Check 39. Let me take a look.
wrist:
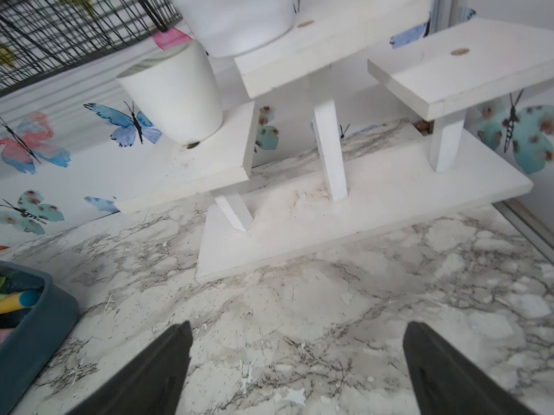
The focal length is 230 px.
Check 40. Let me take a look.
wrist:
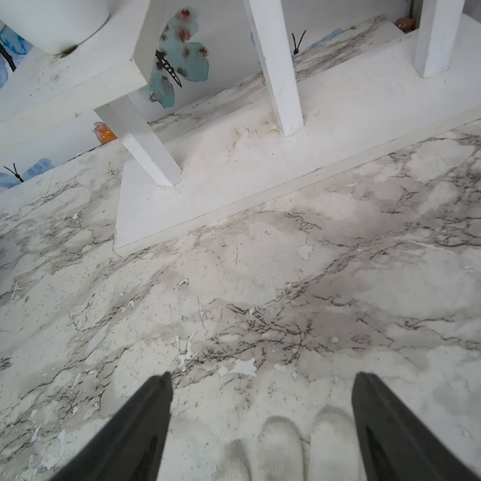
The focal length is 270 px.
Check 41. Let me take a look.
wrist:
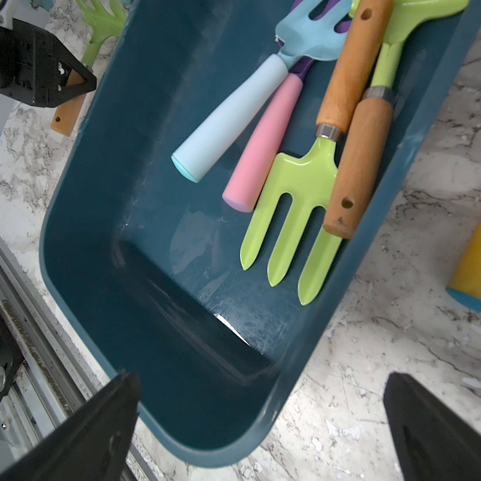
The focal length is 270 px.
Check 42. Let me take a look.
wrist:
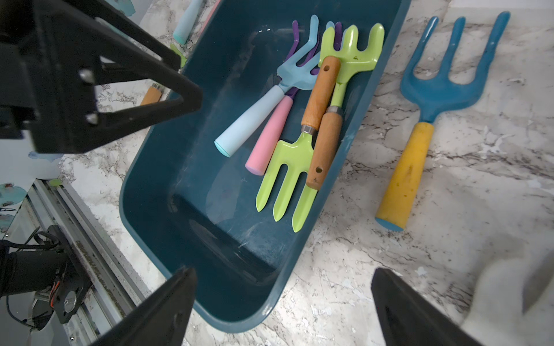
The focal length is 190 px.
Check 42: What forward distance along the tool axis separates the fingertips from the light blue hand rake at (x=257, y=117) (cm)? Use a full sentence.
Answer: For the fingertips to be even with the light blue hand rake at (x=257, y=117), the arm must advance 16.3 centimetres.
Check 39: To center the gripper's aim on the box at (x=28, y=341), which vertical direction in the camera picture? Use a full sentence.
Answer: To face the box at (x=28, y=341) head-on, the arm should shift in its camera frame down.
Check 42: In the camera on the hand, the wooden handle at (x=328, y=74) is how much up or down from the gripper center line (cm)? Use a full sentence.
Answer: In the eye-in-hand camera, the up/down gap between the gripper's aim and the wooden handle at (x=328, y=74) is 8.2 centimetres up.
